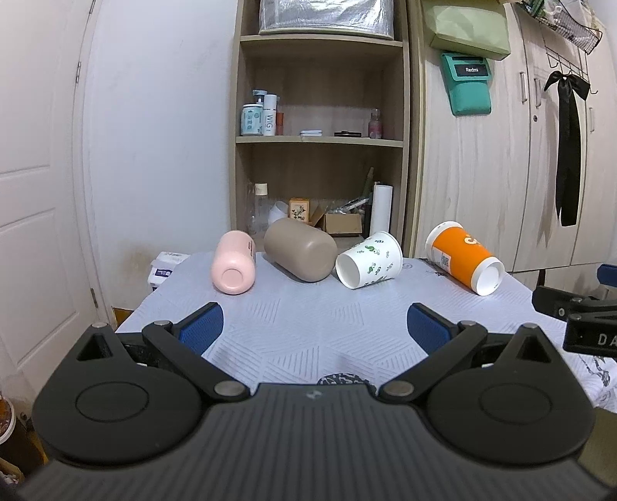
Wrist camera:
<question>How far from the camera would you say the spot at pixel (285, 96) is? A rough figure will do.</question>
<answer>roughly 94 cm</answer>
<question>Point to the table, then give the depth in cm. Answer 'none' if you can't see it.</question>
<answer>(309, 320), 32 cm</answer>
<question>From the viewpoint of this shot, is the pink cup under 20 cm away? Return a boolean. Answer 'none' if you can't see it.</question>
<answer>false</answer>
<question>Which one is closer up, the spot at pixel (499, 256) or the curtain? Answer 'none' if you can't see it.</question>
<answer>none</answer>
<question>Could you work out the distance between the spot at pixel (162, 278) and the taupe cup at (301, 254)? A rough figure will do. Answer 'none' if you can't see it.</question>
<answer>roughly 71 cm</answer>
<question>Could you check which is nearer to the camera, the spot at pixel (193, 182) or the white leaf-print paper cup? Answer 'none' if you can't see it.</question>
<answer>the white leaf-print paper cup</answer>
